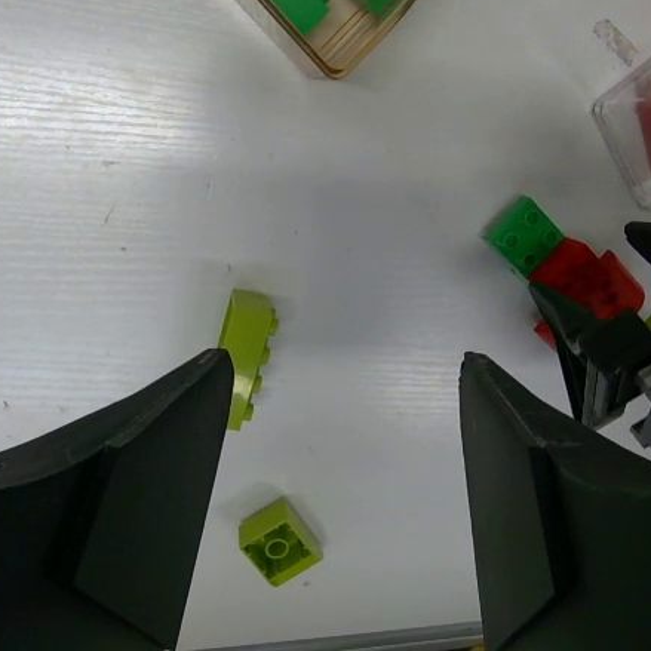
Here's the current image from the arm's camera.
[request] If you subtract the horizontal image position of the small green lego at x=278, y=540 from that of the dark green lego at x=525, y=236, measured from the left edge, is the result positive?
[reply] yes
[request] If the dark green lego at x=525, y=236 is to end up where the small green lego at x=278, y=540 is now, must it go right or left in the camera view?
[reply] left
[request] A caption banner slides in from one edge of the photo. From which edge, top or bottom, must it come to cover the small green lego at x=278, y=540 before the dark green lego at x=525, y=236?
[reply] bottom
